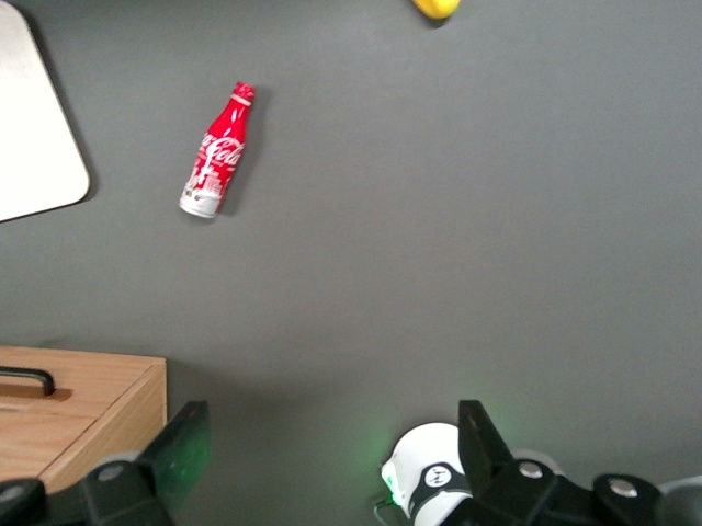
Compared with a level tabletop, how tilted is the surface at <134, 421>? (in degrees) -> 89 deg
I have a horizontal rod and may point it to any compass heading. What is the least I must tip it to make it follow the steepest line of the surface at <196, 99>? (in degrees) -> 0 deg
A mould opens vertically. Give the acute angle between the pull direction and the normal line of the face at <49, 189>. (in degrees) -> 2 deg
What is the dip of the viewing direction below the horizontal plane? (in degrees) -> 76 deg
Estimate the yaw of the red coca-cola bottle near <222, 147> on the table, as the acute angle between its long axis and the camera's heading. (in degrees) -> 28 deg
